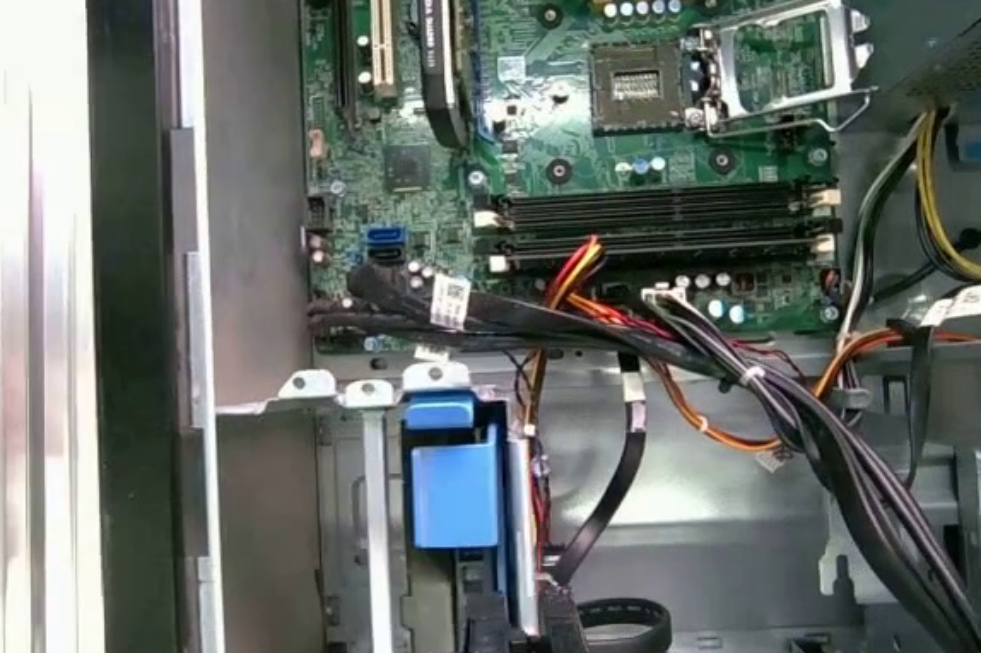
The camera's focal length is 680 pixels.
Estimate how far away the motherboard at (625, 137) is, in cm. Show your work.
Physical span ≈ 24.2 cm
Opposite edges: (308, 137), (829, 137)
Span in the image = 829 - 308 = 521 px
Depth = focal length · physical span / span in the image = 680 · 24.2 / 521 = 31.6 cm
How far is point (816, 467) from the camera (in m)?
0.234
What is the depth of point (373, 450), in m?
0.179
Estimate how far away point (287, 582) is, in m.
0.276
